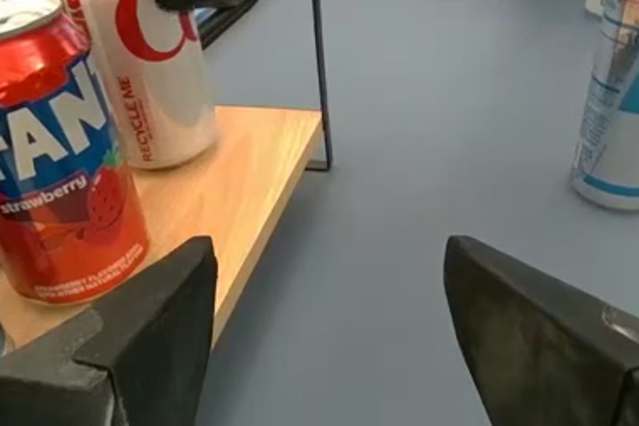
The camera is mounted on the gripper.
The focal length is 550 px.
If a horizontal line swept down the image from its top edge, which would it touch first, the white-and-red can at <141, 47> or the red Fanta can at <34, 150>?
the white-and-red can
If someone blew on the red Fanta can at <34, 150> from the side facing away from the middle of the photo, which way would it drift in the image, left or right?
right
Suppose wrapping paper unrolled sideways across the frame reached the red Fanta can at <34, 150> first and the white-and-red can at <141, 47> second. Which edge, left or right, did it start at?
left
